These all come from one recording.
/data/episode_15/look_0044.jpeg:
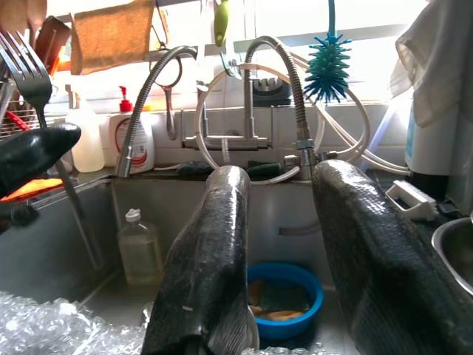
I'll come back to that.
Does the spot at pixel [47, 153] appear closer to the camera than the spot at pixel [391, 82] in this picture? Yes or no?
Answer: Yes.
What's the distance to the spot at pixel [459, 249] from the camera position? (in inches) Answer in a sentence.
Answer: Measured from the camera, the spot at pixel [459, 249] is 8.9 inches away.
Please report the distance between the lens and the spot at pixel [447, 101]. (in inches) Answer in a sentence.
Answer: From the look of it, the spot at pixel [447, 101] is 13.9 inches from the camera.
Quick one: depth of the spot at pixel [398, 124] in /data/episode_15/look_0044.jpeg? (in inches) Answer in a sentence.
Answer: The spot at pixel [398, 124] in /data/episode_15/look_0044.jpeg sits 19.3 inches from the camera.
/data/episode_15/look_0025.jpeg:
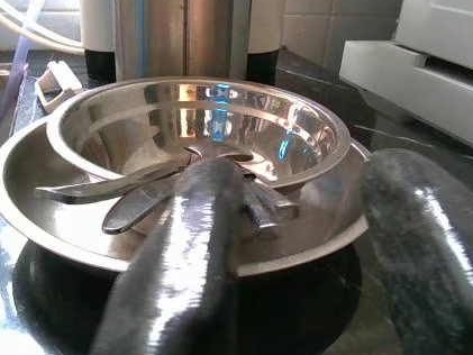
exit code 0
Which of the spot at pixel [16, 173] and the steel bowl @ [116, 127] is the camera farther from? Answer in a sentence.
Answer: Checking the spot at pixel [16, 173] against the steel bowl @ [116, 127], the farther from the camera turns out to be the steel bowl @ [116, 127].
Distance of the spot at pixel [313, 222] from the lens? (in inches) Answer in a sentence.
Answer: Measured from the camera, the spot at pixel [313, 222] is 7.8 inches away.
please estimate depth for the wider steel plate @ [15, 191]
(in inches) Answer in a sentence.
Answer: Relative to the camera, the wider steel plate @ [15, 191] sits at a depth of 7.5 inches.
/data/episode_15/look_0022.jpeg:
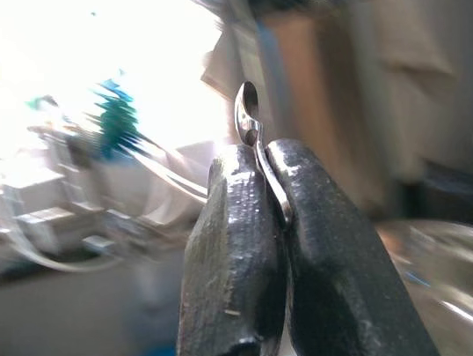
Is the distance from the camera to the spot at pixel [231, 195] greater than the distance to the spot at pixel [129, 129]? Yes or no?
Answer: No.
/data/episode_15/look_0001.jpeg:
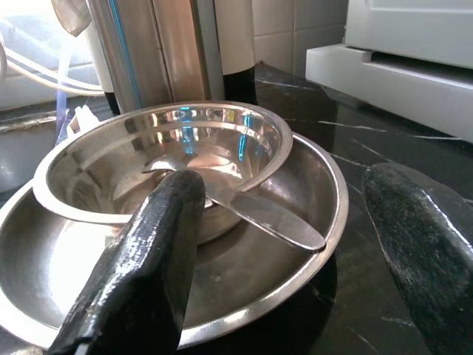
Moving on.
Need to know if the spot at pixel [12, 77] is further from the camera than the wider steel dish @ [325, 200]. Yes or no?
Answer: Yes.
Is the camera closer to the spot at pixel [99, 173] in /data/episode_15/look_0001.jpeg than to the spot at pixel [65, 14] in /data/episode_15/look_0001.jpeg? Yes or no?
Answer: Yes.
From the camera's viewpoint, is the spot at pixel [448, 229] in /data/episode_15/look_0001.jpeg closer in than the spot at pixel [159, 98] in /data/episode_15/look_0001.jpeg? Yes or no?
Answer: Yes.
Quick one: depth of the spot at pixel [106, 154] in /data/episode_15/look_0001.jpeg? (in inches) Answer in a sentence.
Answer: Measured from the camera, the spot at pixel [106, 154] in /data/episode_15/look_0001.jpeg is 7.3 inches away.
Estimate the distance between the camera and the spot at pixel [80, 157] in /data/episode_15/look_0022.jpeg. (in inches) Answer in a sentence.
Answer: The distance from the camera to the spot at pixel [80, 157] in /data/episode_15/look_0022.jpeg is 20.2 inches.
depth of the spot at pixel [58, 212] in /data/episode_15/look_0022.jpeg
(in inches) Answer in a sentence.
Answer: The spot at pixel [58, 212] in /data/episode_15/look_0022.jpeg lies at roughly 21.0 inches from the camera.
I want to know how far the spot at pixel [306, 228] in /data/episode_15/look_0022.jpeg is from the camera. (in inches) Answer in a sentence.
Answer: The distance from the camera to the spot at pixel [306, 228] in /data/episode_15/look_0022.jpeg is 2.4 inches.
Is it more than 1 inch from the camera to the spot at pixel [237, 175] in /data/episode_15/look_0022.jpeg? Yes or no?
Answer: Yes.
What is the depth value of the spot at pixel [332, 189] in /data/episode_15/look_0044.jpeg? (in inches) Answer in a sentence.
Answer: The spot at pixel [332, 189] in /data/episode_15/look_0044.jpeg lies at roughly 3.1 inches from the camera.
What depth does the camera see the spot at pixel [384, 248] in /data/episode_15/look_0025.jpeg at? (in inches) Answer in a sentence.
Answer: The spot at pixel [384, 248] in /data/episode_15/look_0025.jpeg appears at a camera distance of 3.1 inches.
